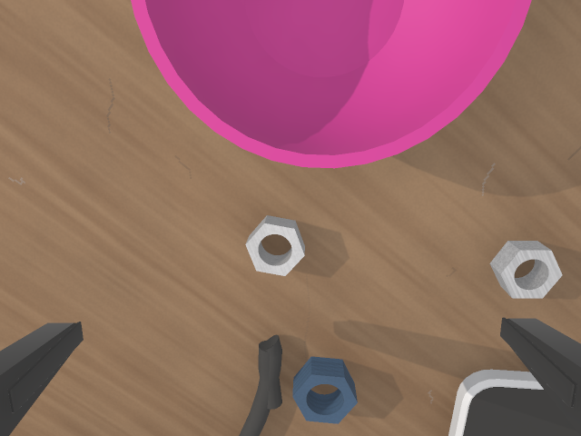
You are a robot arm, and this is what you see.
What is the depth value of the nut at (271, 260) (cm)? Round it. Digits only. 14
Distance from camera to the surface at (168, 392): does it exceed 30 centimeters? Return a boolean. false
From this vantage point, how far off is the surface at (266, 380) (cm)? Round it. Digits only. 15
How far into the scene is the surface at (41, 242), counting from the camera (cm)? Round it. Digits only. 14
How far off is the surface at (324, 5) from whoever took this picture (cm)? Round it. Digits only. 11
Let me know the depth of the surface at (548, 186). (Unit: cm) Round it. Digits only. 13
depth from camera for the surface at (438, 430)
(Unit: cm) Round it. Digits only. 16
Next, the distance between the nut at (271, 260) and the surface at (41, 242). (Unit: cm) Round it. Digits only. 8
